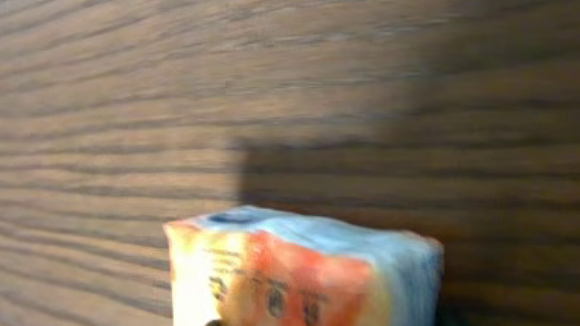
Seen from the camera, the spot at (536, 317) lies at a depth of 8.4 centimeters.
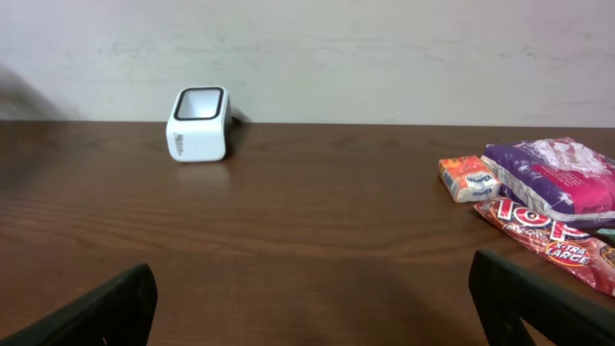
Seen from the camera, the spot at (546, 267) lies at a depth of 30.0 centimeters.
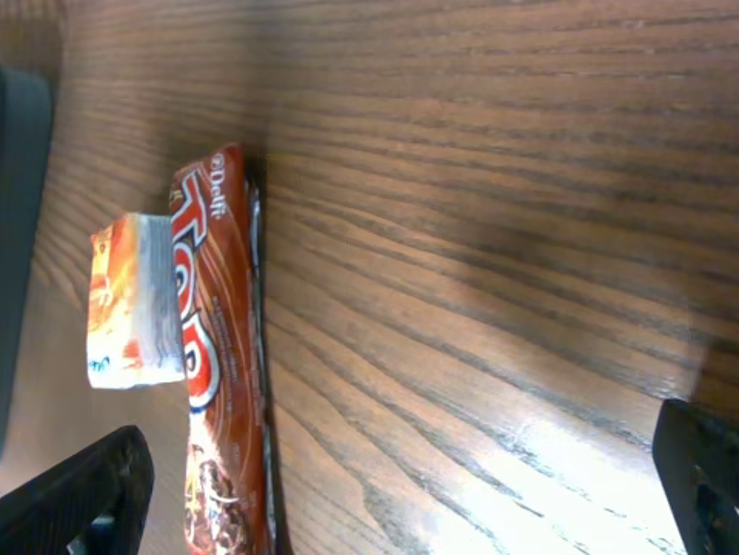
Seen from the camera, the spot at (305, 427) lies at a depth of 17.9 centimeters.
